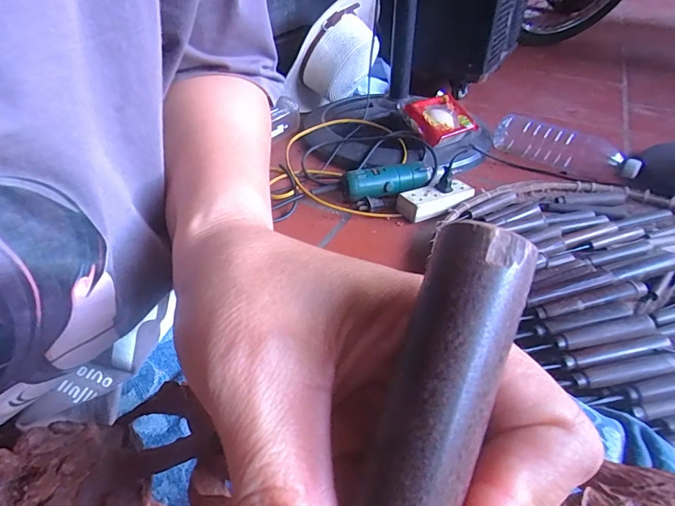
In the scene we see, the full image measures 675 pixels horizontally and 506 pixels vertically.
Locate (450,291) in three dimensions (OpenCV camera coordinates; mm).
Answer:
(22, 7, 82)

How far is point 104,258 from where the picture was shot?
13.9 cm

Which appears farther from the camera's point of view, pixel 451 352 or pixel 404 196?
pixel 404 196

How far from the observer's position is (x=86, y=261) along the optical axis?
0.13 m

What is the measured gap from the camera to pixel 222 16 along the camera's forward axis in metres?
0.24

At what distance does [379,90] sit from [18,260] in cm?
111.7

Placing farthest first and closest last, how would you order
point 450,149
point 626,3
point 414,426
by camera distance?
point 626,3, point 450,149, point 414,426

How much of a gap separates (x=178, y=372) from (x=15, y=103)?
16.9 cm

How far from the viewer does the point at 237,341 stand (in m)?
0.09

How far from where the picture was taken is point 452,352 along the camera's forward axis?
78 mm

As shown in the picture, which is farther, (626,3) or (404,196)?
(626,3)

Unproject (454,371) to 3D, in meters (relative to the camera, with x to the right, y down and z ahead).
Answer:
(0.021, 0.021, 0.077)

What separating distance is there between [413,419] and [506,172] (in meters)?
0.81

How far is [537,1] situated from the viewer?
144.1 centimetres

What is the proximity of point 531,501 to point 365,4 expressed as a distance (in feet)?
3.44

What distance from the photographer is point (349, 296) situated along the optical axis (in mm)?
106

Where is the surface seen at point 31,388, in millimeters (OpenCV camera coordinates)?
(-106, 47, 148)

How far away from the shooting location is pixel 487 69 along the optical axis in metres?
1.02

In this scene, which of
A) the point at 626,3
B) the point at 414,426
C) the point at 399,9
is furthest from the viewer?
the point at 626,3

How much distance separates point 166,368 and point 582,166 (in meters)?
0.78

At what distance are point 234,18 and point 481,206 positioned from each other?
1.665ft

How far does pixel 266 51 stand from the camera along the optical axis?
0.28 metres

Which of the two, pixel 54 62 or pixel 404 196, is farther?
pixel 404 196
